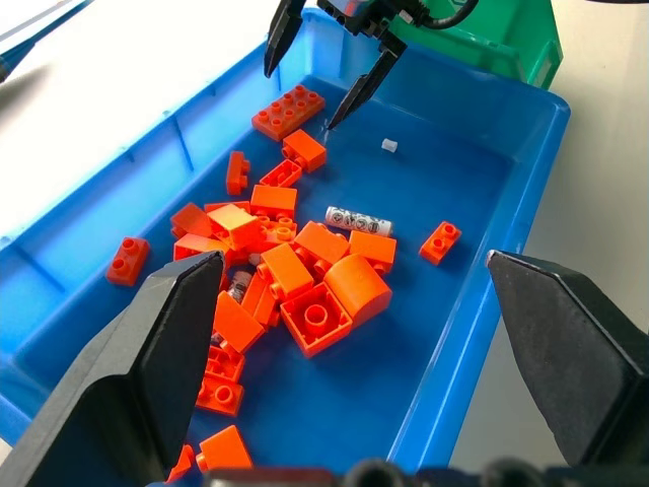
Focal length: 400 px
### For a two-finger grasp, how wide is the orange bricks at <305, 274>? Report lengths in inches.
0.8 in.

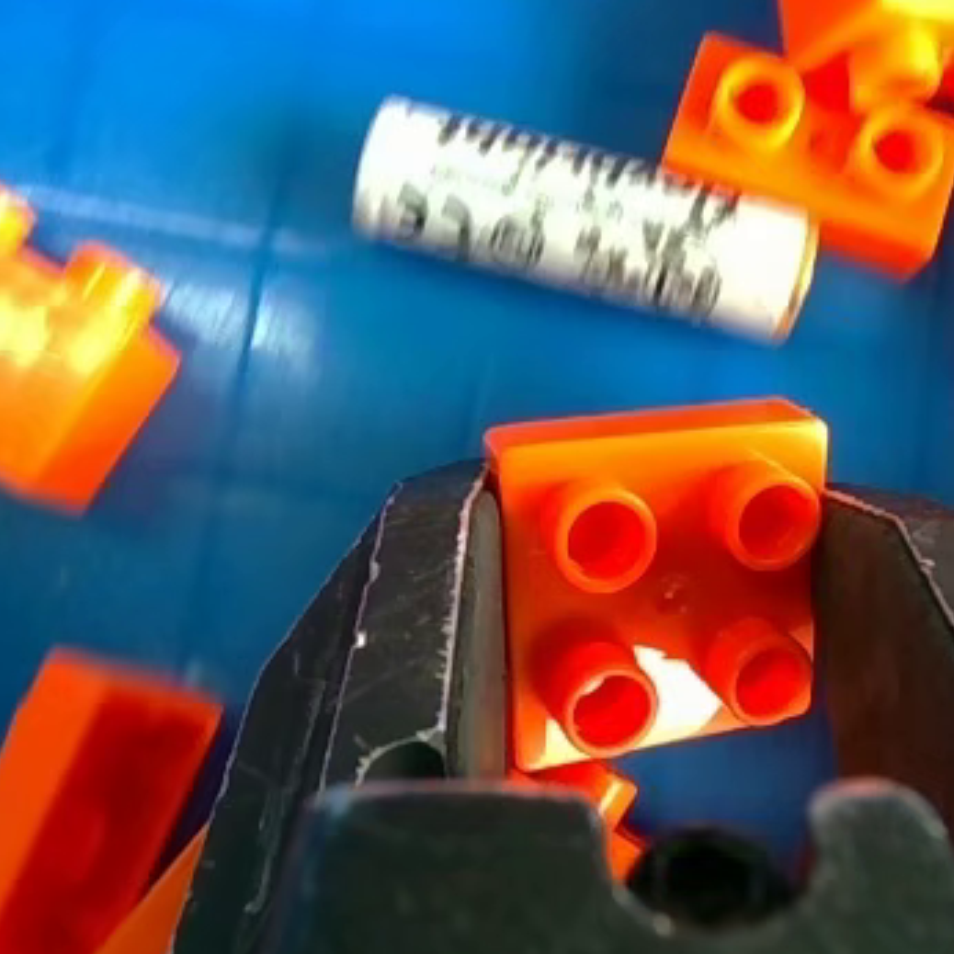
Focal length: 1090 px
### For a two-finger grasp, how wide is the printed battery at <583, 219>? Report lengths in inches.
0.6 in.

